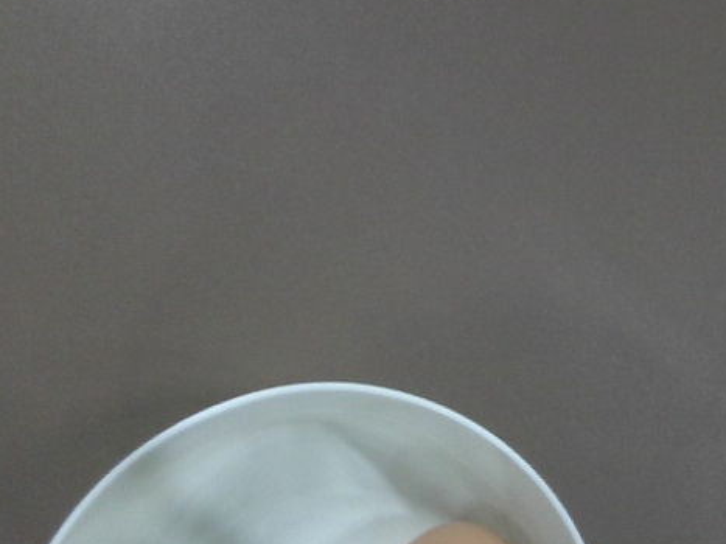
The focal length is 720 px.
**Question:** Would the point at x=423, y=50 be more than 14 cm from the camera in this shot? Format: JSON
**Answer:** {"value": true}

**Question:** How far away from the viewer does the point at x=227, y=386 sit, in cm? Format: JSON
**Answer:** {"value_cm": 18.7}

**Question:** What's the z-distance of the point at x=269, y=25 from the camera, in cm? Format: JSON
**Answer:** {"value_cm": 19.7}

